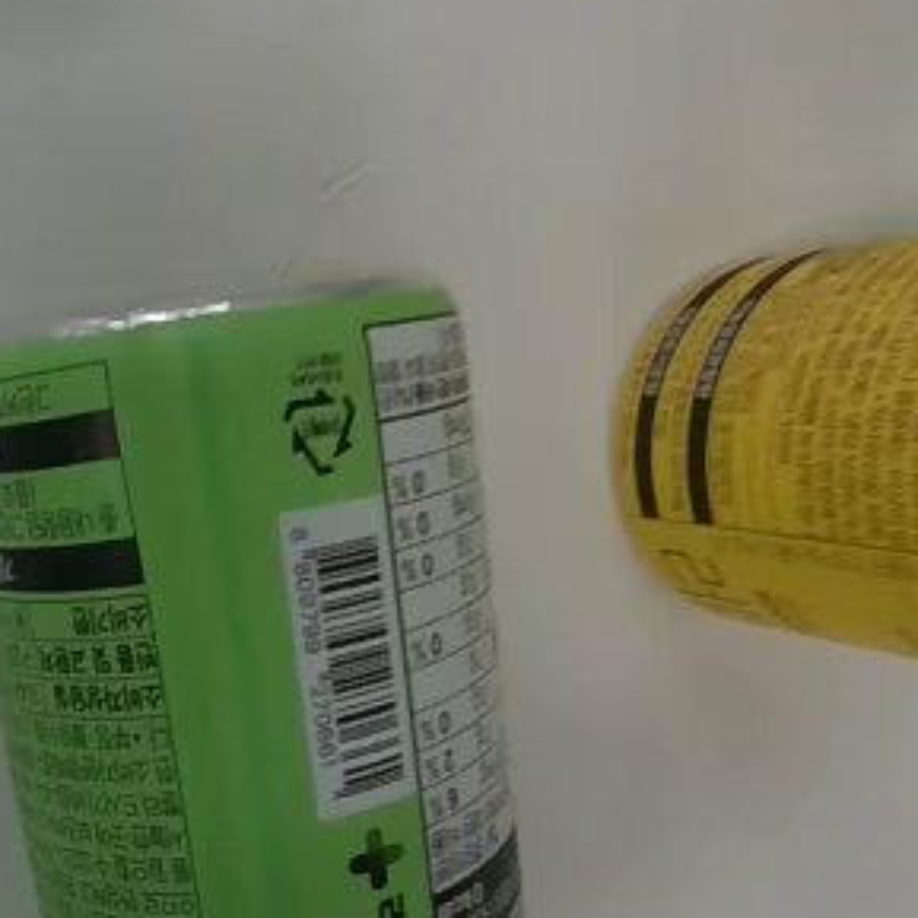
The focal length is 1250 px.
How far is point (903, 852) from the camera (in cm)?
26.2
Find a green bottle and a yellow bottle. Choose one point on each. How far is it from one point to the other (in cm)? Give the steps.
Green bottle: at (239, 646), depth ~ 12.9 cm
Yellow bottle: at (913, 446), depth ~ 15.6 cm
Difference in the image plane ~ 8.7 cm
Depth difference = 15.6 - 12.9 = 2.7 cm
Distance = sqrt(difference in the image plane**2 + depth difference**2) = sqrt(8.7**2 + 2.7**2) = 9.1 cm
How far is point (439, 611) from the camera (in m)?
0.139
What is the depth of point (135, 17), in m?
0.175
